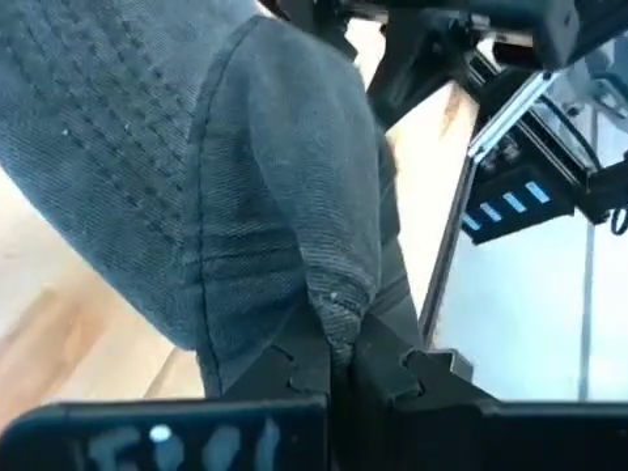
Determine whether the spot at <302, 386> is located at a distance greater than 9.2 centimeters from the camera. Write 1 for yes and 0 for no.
0
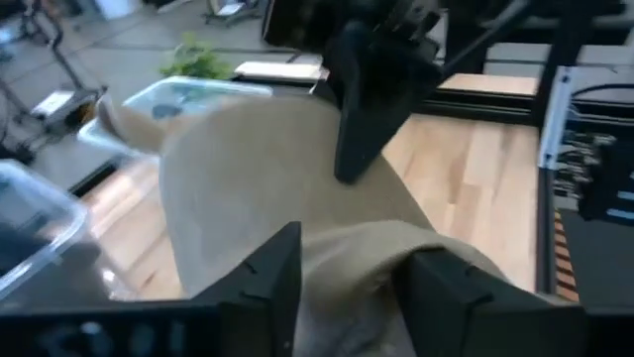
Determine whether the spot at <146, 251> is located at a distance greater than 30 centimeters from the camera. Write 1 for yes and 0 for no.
1
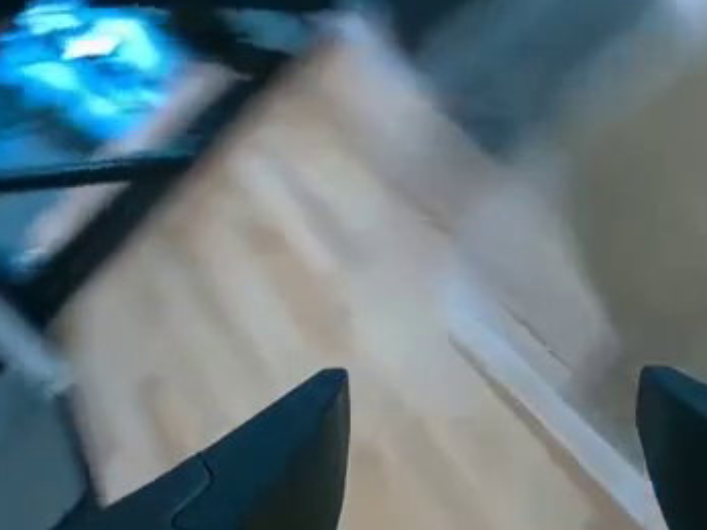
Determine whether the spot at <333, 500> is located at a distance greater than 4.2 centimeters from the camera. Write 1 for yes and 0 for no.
1
